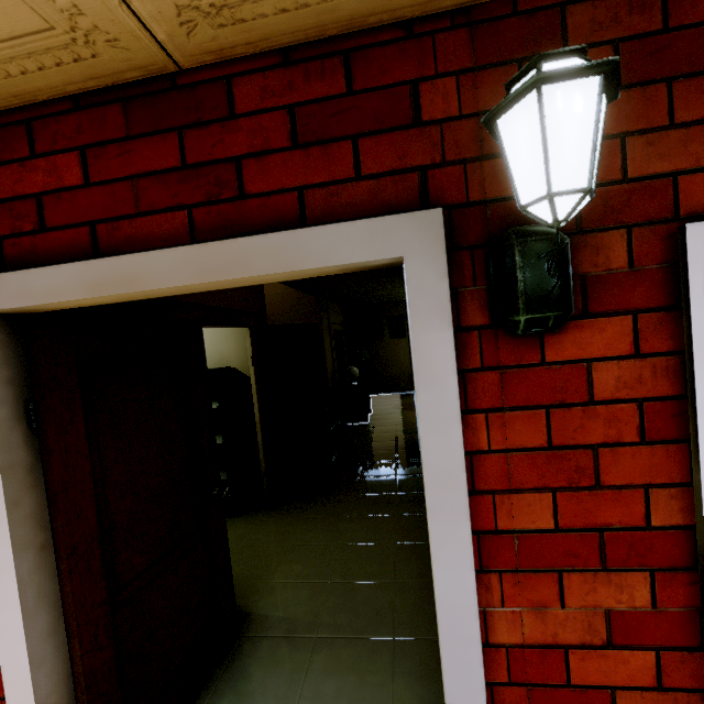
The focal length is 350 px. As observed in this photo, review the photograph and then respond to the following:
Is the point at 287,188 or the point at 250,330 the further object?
the point at 250,330

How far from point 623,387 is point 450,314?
0.54m

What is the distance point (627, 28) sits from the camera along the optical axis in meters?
0.96

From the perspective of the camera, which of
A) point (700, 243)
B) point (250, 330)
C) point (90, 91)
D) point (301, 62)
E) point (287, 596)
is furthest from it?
point (250, 330)

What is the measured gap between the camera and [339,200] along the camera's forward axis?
3.59 feet

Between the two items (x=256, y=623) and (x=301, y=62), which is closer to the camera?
(x=301, y=62)

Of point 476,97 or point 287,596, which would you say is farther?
point 287,596

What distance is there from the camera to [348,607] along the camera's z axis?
2.48 meters

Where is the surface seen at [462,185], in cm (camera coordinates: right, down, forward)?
(33, -49, 104)

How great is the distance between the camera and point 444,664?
1095 millimetres

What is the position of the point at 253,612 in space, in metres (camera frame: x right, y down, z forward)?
(-0.71, 1.87, 2.53)

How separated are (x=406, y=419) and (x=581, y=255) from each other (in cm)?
679

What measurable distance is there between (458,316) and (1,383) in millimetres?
1653

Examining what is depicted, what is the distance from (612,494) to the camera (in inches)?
40.9

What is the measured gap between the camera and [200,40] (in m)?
1.03

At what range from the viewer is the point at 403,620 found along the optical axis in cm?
232

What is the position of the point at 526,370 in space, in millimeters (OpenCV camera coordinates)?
(520, 54, 1050)

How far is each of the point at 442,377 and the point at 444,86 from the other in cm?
86

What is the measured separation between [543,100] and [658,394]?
847 mm

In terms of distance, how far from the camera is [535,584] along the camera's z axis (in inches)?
42.6

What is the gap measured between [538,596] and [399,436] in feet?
17.7

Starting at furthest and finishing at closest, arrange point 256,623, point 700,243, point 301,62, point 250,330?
point 250,330 > point 256,623 > point 301,62 > point 700,243

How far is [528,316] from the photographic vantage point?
37.7 inches
